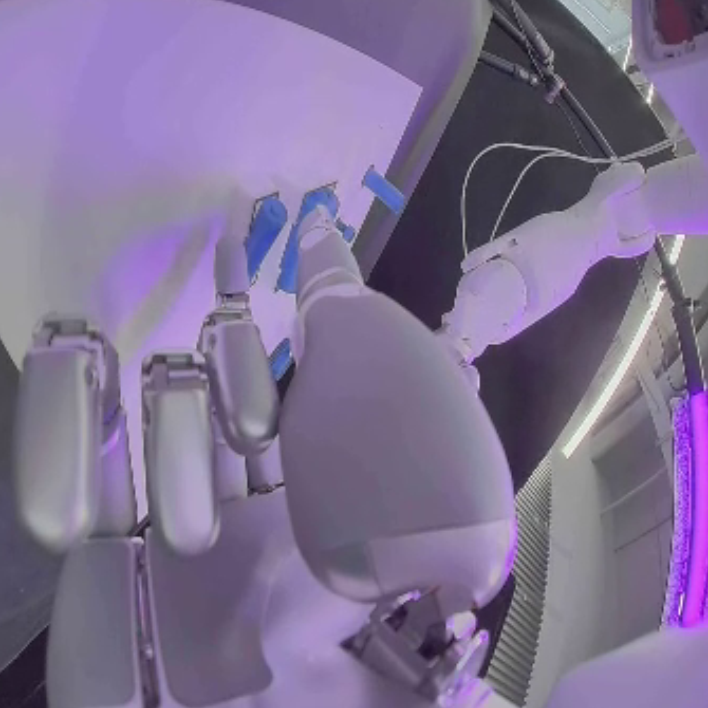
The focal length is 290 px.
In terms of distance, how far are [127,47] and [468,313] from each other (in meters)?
0.390

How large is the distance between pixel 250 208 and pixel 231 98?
5.5 cm

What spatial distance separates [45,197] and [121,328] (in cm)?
6.3

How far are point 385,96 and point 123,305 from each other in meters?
0.230

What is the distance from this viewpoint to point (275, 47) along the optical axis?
8.4 cm

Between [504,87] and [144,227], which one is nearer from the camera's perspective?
[144,227]

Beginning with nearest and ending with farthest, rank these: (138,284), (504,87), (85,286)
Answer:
(85,286), (138,284), (504,87)

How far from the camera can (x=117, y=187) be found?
6.1cm

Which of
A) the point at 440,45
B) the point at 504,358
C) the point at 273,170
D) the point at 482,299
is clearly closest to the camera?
the point at 273,170

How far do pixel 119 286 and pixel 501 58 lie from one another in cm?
83.0

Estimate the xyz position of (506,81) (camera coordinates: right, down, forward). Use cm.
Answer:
(39.9, -50.1, 52.4)

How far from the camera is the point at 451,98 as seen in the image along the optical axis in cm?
45.5

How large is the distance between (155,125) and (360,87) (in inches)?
5.76

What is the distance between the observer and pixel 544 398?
1.042 m

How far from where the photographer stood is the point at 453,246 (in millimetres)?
731

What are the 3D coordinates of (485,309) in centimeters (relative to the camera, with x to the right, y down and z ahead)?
(17.5, -4.4, 36.2)

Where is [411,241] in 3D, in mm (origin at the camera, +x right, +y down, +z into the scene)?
(163, -242, 762)

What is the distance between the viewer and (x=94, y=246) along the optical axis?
0.208ft

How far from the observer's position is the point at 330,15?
0.320 ft

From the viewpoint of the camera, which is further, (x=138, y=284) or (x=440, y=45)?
(x=440, y=45)

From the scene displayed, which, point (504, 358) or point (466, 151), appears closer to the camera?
point (466, 151)

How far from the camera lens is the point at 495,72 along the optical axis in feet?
1.717

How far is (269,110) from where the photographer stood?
103 millimetres
